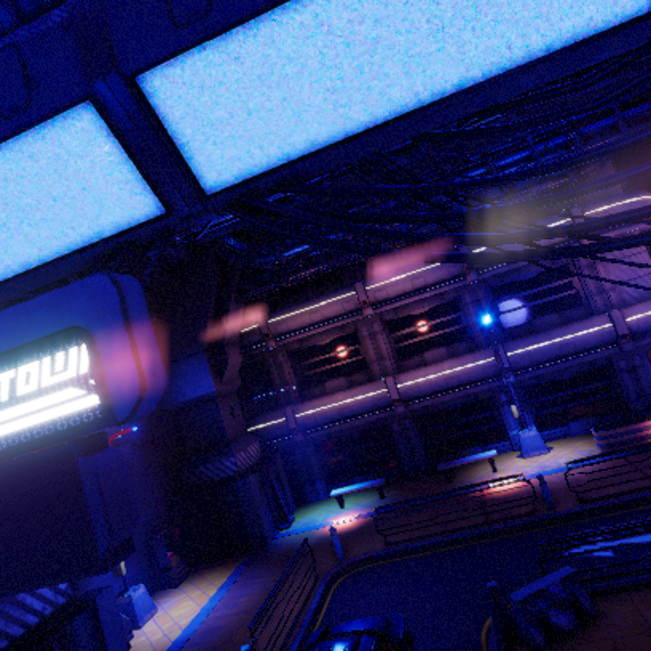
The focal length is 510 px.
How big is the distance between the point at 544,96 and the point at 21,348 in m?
5.69

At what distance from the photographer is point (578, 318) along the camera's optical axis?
22811 millimetres

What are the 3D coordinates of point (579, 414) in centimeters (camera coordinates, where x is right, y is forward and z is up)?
(1114, 2307, -383)

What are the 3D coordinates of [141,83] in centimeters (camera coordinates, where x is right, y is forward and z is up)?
(-173, 462, 228)

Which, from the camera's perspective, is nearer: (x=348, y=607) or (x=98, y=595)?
(x=98, y=595)

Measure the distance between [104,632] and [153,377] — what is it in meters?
11.7

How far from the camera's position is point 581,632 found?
1024 centimetres

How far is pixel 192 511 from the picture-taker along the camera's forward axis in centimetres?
2174

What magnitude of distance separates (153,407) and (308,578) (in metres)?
14.3

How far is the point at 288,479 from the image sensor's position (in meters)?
26.0

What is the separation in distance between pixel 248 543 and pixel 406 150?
1758cm

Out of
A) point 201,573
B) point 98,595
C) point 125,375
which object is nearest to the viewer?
point 125,375

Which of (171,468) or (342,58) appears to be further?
(171,468)

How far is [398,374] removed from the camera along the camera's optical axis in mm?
24167

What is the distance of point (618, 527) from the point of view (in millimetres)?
11090

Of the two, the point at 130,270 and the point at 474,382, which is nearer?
the point at 130,270

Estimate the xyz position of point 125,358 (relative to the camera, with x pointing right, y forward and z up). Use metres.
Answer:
(-1.16, 2.92, -0.18)

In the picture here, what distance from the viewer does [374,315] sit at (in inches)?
954

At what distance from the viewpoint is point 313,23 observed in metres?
4.36

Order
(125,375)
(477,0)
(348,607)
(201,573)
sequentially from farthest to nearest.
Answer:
(201,573) → (348,607) → (477,0) → (125,375)

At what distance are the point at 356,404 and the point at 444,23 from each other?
808 inches

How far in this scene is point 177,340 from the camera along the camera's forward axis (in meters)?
22.3

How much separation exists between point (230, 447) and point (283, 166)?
18.5 m
